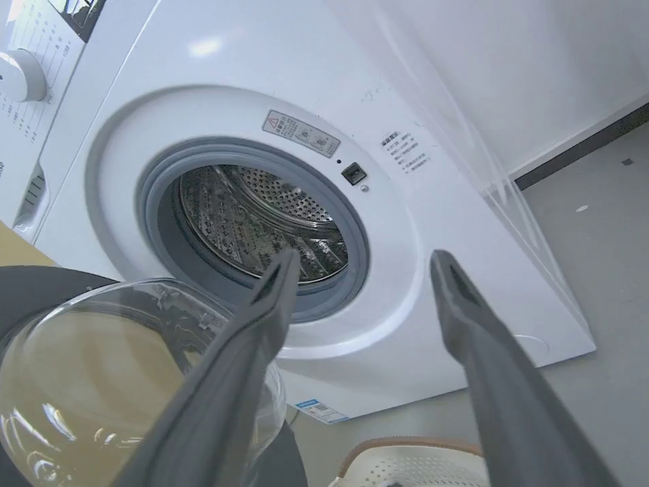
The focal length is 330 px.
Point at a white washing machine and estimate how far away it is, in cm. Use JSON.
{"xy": [201, 141], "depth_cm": 38.9}
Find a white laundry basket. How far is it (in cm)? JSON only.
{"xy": [409, 462], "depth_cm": 53.2}
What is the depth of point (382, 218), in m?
0.42
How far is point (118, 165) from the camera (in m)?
0.43
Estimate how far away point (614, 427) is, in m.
0.45
